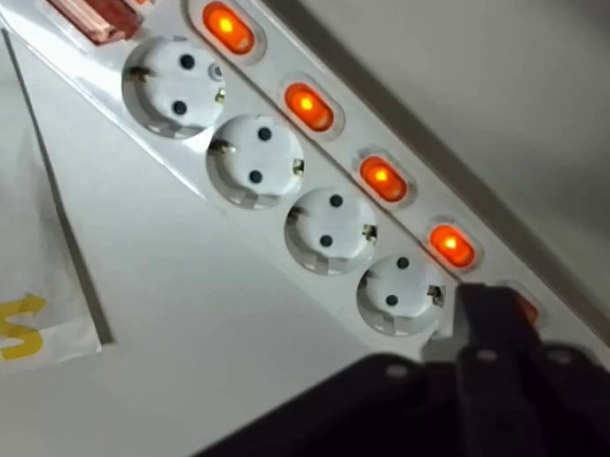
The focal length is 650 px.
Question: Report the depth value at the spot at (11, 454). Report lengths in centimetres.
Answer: 35.9 centimetres from the camera.

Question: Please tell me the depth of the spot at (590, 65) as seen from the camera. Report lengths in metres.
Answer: The depth is 0.282 metres.

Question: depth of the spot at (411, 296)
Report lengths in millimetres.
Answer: Looks like 292 millimetres.

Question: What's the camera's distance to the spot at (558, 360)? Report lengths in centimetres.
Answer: I'd say 12.2 centimetres.

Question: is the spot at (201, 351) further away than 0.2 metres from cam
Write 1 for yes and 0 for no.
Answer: 1

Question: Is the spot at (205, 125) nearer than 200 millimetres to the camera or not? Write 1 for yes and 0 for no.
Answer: 0

